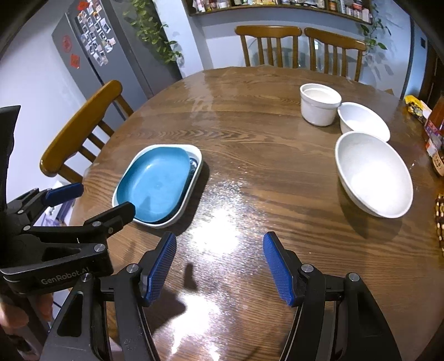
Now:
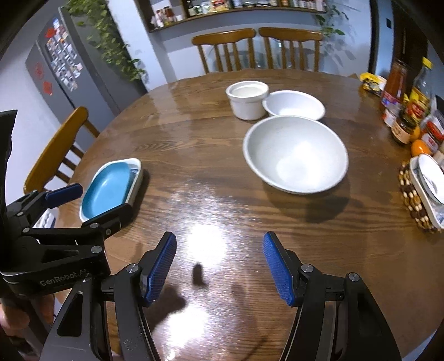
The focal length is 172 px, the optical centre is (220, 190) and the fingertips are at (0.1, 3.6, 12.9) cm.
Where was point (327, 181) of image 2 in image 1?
[395, 209]
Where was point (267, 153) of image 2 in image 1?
[345, 165]
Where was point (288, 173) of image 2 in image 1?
[360, 190]
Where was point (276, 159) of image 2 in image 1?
[350, 174]
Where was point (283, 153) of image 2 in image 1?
[356, 169]
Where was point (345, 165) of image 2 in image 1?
[411, 197]
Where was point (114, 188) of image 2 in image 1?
[162, 175]
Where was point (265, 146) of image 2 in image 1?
[344, 158]
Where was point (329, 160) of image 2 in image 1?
[396, 187]
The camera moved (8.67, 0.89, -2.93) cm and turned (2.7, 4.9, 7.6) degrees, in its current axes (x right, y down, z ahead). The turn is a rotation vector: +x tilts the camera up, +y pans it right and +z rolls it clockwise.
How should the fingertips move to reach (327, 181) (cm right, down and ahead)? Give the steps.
In image 1: (395, 209)
Lens distortion: too large to triangulate
Depth ≈ 18.5 cm
Right of the camera ≈ 13.4 cm
Down from the camera ≈ -1.1 cm
From the fingertips = (right, down, depth) - fingertips = (13.4, -1.1, 18.5) - (0.1, 3.6, 12.9) = (13.3, -4.7, 5.6) cm
Would closing now pinch that exact spot? no
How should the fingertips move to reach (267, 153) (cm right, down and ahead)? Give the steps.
In image 1: (345, 165)
Lens distortion: too large to triangulate
Depth ≈ 24.2 cm
Right of the camera ≈ 6.9 cm
Down from the camera ≈ -5.5 cm
From the fingertips = (right, down, depth) - fingertips = (6.9, -5.5, 24.2) - (0.1, 3.6, 12.9) = (6.8, -9.1, 11.3) cm
Would closing now pinch that exact spot? no
